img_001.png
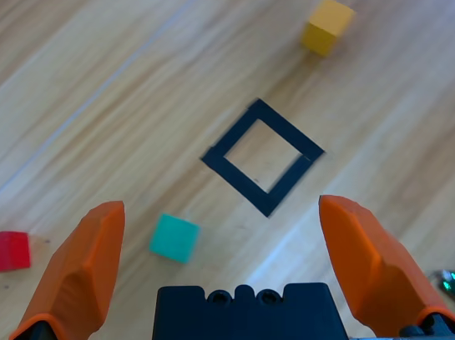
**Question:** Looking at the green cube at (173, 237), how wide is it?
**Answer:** About 4.2cm

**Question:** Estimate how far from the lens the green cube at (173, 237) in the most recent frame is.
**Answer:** About 32.5cm

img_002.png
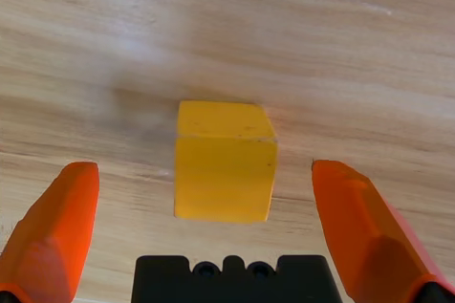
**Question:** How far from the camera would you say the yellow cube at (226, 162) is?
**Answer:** About 14.3cm

